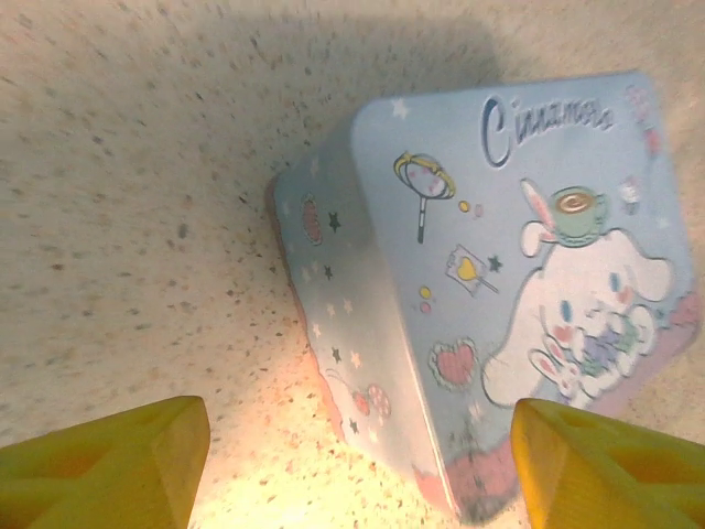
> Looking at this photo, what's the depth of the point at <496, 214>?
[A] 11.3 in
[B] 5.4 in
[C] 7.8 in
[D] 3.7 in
[B]
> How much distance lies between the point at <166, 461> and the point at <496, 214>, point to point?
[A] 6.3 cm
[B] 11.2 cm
[B]
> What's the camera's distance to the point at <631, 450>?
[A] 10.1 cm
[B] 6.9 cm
[B]
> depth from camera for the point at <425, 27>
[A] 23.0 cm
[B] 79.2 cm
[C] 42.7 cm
[A]
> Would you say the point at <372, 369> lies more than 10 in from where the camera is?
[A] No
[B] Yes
[A]
